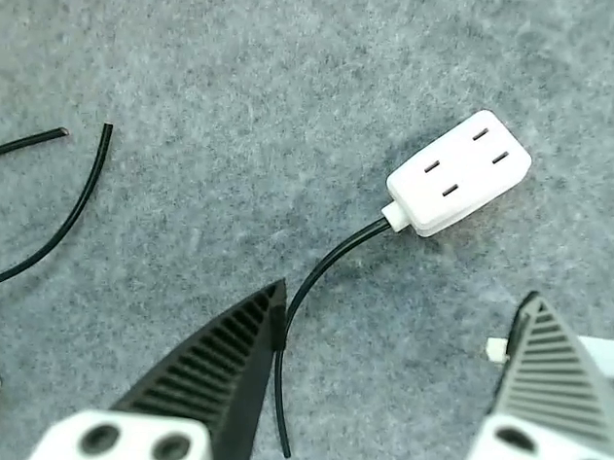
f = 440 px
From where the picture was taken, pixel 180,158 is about two hundred eight millimetres away.
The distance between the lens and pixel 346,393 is one hundred ninety-five millimetres.
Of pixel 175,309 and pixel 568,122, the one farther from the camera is pixel 175,309.
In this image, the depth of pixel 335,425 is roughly one hundred ninety-six millimetres.
